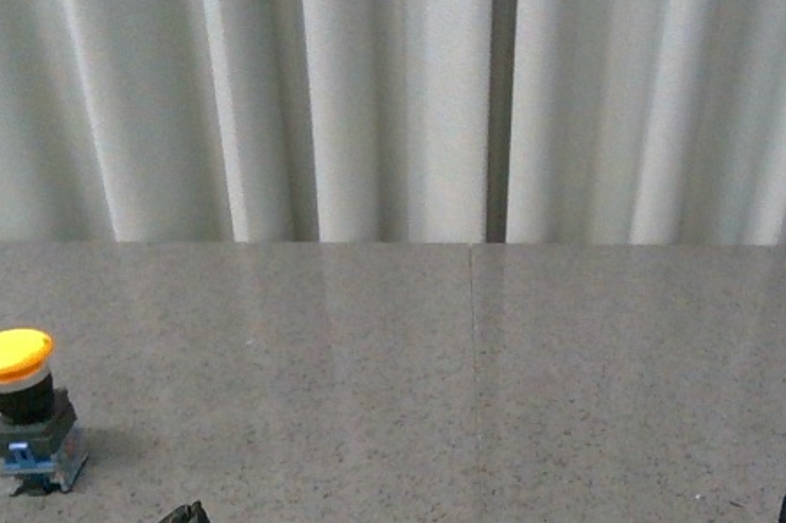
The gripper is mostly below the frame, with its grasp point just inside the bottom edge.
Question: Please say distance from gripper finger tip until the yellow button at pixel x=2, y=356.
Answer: 29.0 cm

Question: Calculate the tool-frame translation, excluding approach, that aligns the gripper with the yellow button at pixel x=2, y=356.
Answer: left: 19.5 cm, then down: 8.5 cm

